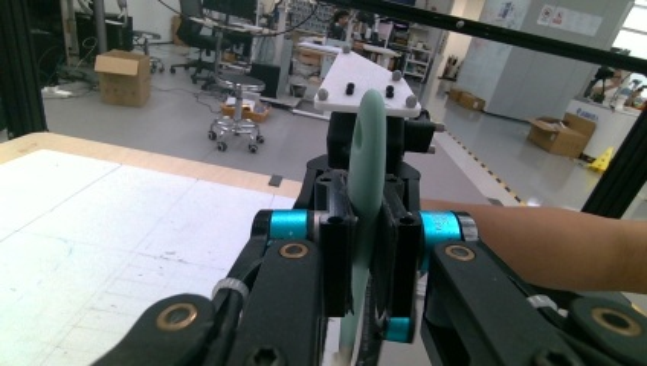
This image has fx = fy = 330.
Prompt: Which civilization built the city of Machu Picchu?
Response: Machu Picchu was built by the Inca civilization.

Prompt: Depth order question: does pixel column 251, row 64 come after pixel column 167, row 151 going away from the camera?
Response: Yep

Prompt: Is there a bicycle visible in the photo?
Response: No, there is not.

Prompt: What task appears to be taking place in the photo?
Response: A gripper is holding a pale green object between its black jaws.

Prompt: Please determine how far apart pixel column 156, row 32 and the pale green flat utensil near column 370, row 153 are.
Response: About 4.23 m

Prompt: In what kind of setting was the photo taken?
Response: It was taken in an indoor workspace resembling a laboratory or workshop, with a gray floor.

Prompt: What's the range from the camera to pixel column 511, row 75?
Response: About 4.39 m

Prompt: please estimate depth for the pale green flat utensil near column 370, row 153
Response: About 0.09 m

